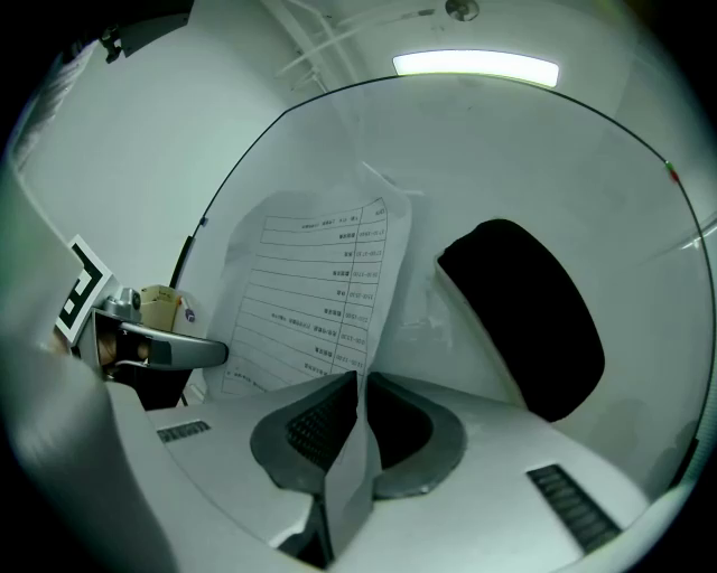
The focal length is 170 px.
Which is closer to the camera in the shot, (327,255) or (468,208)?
(468,208)

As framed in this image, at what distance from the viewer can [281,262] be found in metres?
0.16

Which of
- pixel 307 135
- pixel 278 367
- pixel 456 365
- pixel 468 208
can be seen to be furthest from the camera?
pixel 307 135

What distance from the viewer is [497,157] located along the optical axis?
4.29 inches

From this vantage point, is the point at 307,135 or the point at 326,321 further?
the point at 307,135

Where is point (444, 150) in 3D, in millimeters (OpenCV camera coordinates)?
(83, -135, 131)

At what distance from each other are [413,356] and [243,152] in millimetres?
768

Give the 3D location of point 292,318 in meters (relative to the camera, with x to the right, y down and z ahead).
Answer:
(-0.057, 0.028, 0.138)

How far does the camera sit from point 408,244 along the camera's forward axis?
4.90 inches

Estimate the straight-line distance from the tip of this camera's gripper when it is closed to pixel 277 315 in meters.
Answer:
0.08

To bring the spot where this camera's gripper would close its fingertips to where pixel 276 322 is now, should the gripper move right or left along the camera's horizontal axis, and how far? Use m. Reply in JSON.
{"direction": "left", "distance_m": 0.070}

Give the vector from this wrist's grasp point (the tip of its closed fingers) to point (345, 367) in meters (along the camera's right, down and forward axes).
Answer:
(-0.004, 0.011, 0.018)

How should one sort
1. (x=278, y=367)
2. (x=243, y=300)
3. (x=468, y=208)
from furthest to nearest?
1. (x=243, y=300)
2. (x=278, y=367)
3. (x=468, y=208)

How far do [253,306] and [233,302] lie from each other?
38 mm

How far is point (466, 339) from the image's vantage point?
0.281ft

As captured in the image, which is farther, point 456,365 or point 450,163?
point 450,163

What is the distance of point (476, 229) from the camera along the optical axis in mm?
98

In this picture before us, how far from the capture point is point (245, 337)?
0.15 metres

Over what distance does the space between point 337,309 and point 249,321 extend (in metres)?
0.10

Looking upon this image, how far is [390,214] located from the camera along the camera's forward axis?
0.453ft

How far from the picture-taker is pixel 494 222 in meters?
0.09

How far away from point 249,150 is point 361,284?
66.3cm

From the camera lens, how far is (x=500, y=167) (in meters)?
0.11

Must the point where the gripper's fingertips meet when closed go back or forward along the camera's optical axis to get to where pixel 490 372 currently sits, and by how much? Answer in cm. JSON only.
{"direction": "back", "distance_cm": 3.1}

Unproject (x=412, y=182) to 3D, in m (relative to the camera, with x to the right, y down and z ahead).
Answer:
(0.046, -0.090, 0.131)

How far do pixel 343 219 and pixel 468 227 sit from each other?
106mm

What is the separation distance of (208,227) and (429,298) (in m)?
0.52
